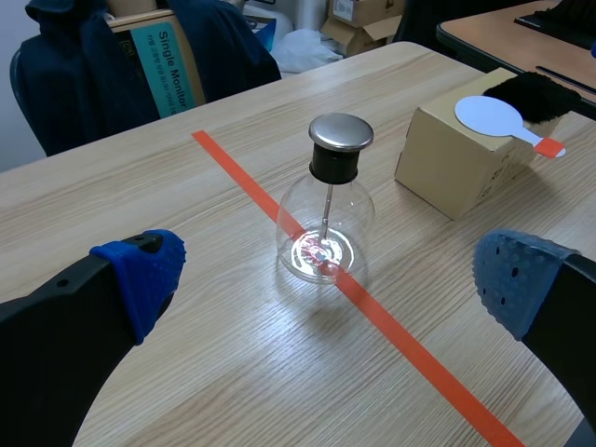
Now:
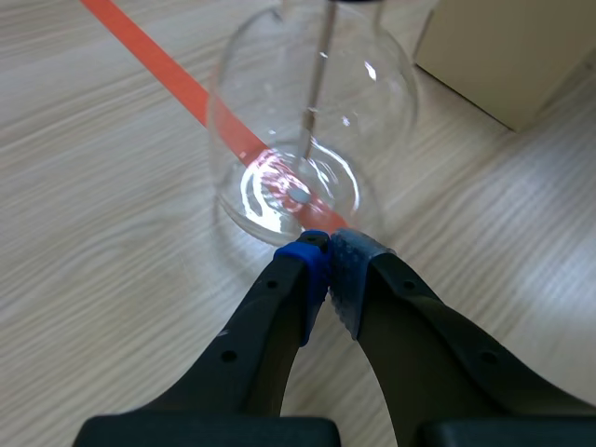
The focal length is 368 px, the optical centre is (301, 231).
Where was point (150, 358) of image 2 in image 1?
[246, 332]
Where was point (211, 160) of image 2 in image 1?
[275, 237]
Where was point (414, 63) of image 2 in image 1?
[395, 179]
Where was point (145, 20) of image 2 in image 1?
[236, 156]
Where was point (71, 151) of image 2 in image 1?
[202, 231]
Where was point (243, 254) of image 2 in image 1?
[291, 286]
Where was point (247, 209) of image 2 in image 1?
[294, 263]
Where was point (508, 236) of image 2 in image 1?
[440, 281]
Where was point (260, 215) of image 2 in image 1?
[300, 266]
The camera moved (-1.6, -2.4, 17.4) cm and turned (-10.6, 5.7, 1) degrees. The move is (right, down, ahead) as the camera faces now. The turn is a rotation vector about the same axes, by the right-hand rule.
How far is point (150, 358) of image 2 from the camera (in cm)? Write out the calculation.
Match in image 1: (246, 332)
Lens distortion: small
Corrected for the turn = (246, 332) rotated by (10.6, -5.7, -1) degrees = (211, 264)
Parallax in y = 264 - 358 = -94 px
Pixels from centre = 264 - 231 = 33 px
Depth = (focal length × move down - pixels from centre × move ahead) / parallax = (368 × (-2.4) - 33 × 17.4) / (-94) = (-883.2 - 574.2) / (-94) = -1457.4 / (-94) = 15.5 cm
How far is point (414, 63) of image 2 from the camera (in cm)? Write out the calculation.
Match in image 1: (395, 179)
Lens distortion: small
Corrected for the turn = (395, 179) rotated by (10.6, -5.7, -1) degrees = (359, 107)
Parallax in x = 359 - 414 = -55 px
Pixels from centre = 359 - 301 = 58 px
Depth = (focal length × move right - pixels from centre × move ahead) / parallax = (368 × (-1.6) - 58 × 17.4) / (-55) = (-588.8 - 1009.2) / (-55) = -1598 / (-55) = 29.1 cm
